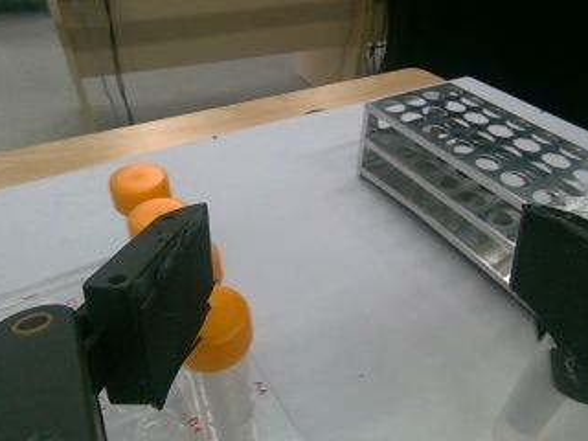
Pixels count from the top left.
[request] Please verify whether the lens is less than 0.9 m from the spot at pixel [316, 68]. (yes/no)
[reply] no
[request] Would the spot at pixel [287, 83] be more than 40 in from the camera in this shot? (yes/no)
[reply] yes
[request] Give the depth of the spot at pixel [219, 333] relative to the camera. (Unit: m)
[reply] 0.092 m
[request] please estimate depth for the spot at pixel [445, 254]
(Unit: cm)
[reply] 29.3 cm
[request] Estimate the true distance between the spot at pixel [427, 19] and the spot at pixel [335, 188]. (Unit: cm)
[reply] 122.7 cm
